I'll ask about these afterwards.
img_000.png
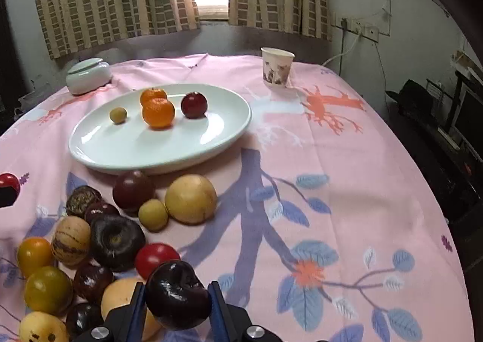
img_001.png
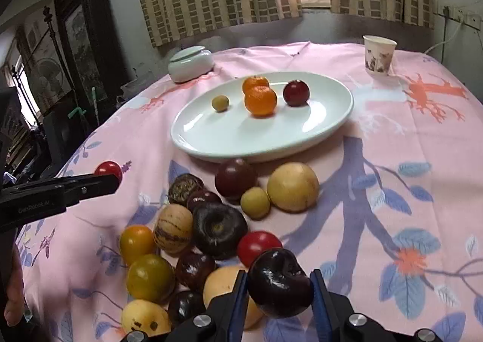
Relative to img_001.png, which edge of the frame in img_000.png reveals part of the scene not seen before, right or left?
right

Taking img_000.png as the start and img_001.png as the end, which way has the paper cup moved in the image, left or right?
right

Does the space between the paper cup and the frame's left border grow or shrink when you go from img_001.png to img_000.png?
shrink

